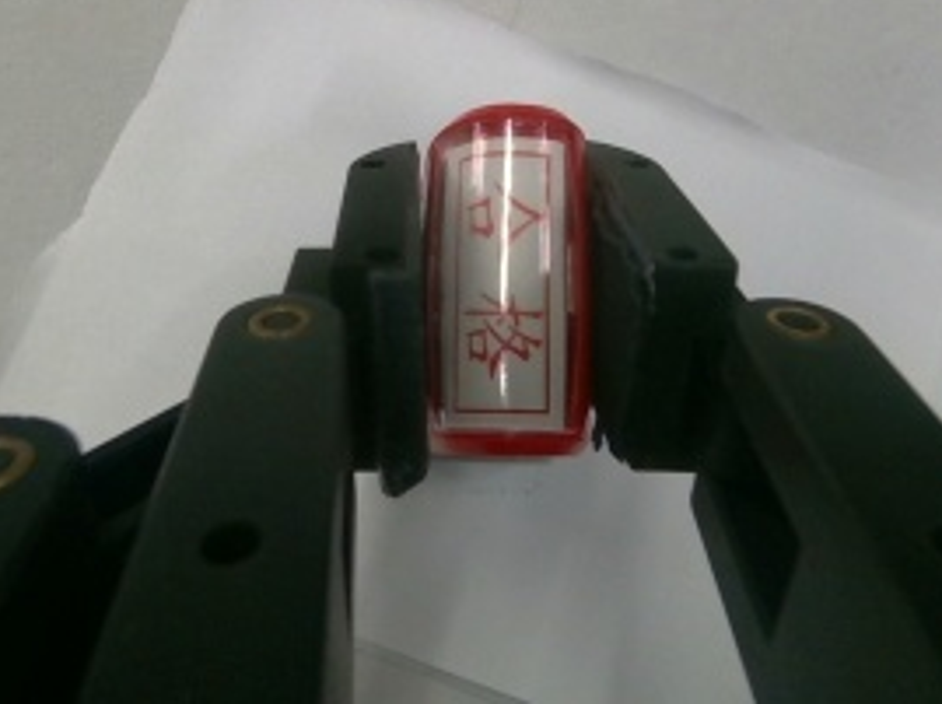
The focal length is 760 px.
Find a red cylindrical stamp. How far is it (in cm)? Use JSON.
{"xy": [509, 194], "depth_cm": 10.4}
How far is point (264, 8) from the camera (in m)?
0.133
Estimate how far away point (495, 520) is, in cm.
12.2
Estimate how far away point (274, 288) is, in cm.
12.6
